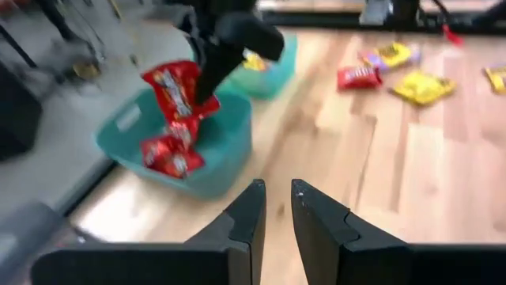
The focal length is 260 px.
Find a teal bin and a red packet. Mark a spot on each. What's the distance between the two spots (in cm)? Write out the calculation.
Teal bin: at (137, 123), depth ≈ 41.0 cm
Red packet: at (359, 77), depth ≈ 44.2 cm
Difference across the image ≈ 37.8 cm
Depth difference = 44.2 − 41.0 = 3.2 cm
Total distance = √(difference across the image² + depth difference²) = √(37.8² + 3.2²) = 37.9 cm
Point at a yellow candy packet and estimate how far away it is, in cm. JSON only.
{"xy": [494, 71], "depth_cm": 41.4}
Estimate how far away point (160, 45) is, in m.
2.78
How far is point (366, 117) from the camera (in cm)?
39.9
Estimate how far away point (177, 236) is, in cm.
31.6
